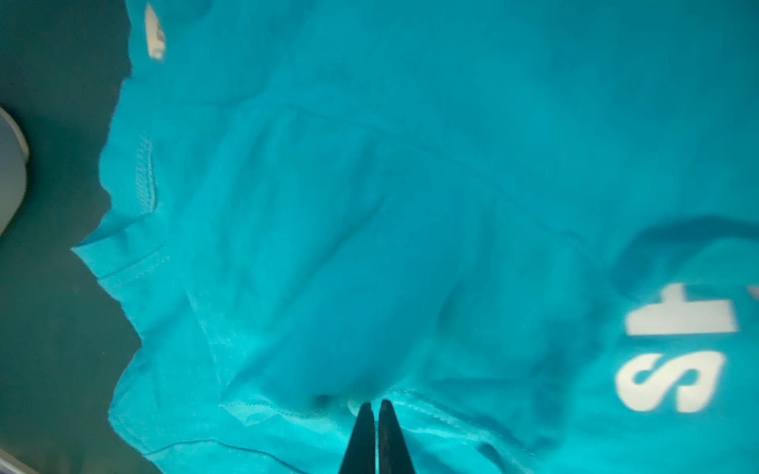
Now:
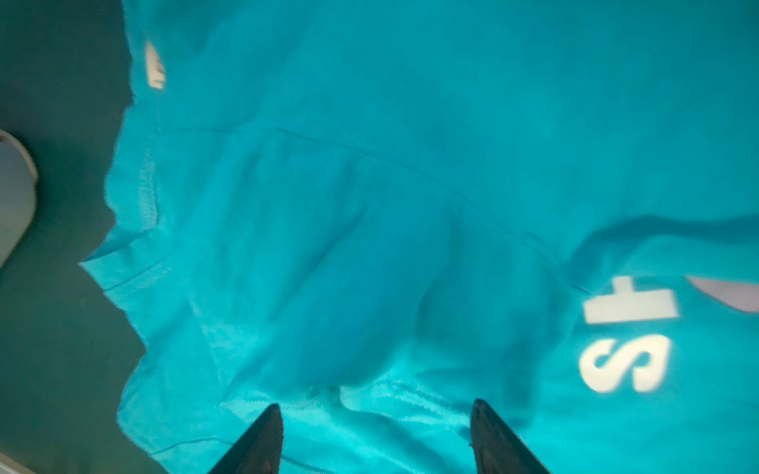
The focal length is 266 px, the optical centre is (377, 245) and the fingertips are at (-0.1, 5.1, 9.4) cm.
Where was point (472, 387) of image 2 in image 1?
[496, 400]
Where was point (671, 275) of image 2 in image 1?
[730, 284]
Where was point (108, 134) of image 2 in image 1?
[104, 108]
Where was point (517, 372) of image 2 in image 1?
[548, 386]
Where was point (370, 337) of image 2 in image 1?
[385, 341]
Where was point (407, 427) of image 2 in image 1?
[420, 439]
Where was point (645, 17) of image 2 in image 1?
out of view
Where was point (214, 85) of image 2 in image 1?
[219, 55]
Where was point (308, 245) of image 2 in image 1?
[319, 237]
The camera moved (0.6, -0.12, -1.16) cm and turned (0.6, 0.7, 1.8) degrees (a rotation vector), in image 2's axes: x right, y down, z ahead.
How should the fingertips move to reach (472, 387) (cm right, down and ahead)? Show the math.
Match in image 1: (496, 400)
Lens distortion: small
With the camera's turn undone = (496, 400) rotated by (-0.6, -0.7, -1.8) degrees = (498, 399)
Parallax in x = 498 − 472 = 26 px
Pixels from centre = 498 − 377 = 121 px
Depth = (focal length × move right − pixels from centre × move ahead) ÷ parallax = (266 × 0.6 − 121 × (-1.16)) ÷ 26 = (159.6 − (-140.36)) ÷ 26 = 299.96 ÷ 26 = 11.5 cm
Right of the camera ≈ 4.1 cm
Down from the camera ≈ 5.7 cm
Offset = (right, down, depth) − fingertips = (4.1, 5.7, 11.5) − (-0.1, 5.1, 9.4) = (4.2, 0.6, 2.1) cm
Between the fingers? no
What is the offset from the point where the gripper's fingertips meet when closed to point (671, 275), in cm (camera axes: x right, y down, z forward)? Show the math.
Match in image 1: (730, 284)
Lens distortion: small
With the camera's turn undone = (730, 284) rotated by (-0.6, -0.7, -1.8) degrees = (723, 275)
Parallax in x = 723 − 671 = 52 px
Pixels from centre = 723 − 377 = 346 px
Depth = (focal length × move right − pixels from centre × move ahead) ÷ parallax = (266 × 0.6 − 346 × (-1.16)) ÷ 52 = (159.6 − (-401.36)) ÷ 52 = 560.96 ÷ 52 = 10.8 cm
Right of the camera = (x − centre x) × depth ÷ focal length = (671 − 377) × 10.8 ÷ 266 = 11.9 cm
Down from the camera = (y − centre y) × depth ÷ focal length = (275 − 245) × 10.8 ÷ 266 = 1.2 cm
Offset = (right, down, depth) − fingertips = (11.9, 1.2, 10.8) − (-0.1, 5.1, 9.4) = (12.0, -3.9, 1.4) cm
Between the fingers? no
